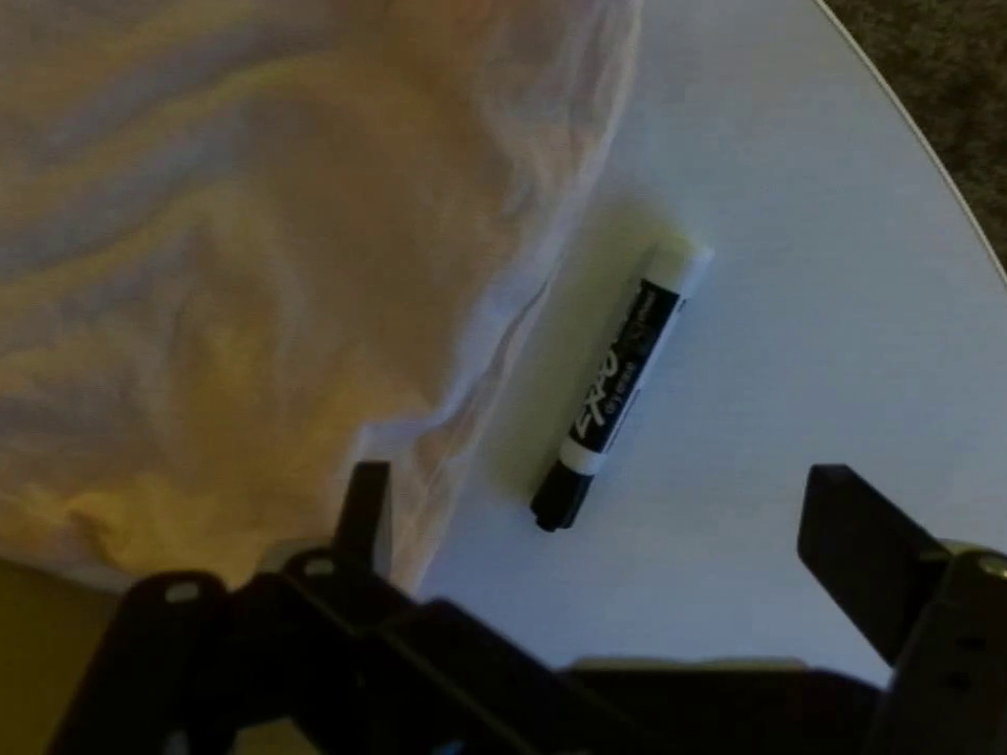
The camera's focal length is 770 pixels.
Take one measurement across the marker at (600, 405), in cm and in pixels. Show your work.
Physical size ≈ 12.2 cm
Edges: (538, 524), (686, 245)
Apparent size = √((686 − 538)² + (524 − 245)²) = 316 px
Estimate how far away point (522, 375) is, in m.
0.29
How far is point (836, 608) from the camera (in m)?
0.33
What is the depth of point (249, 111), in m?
0.26
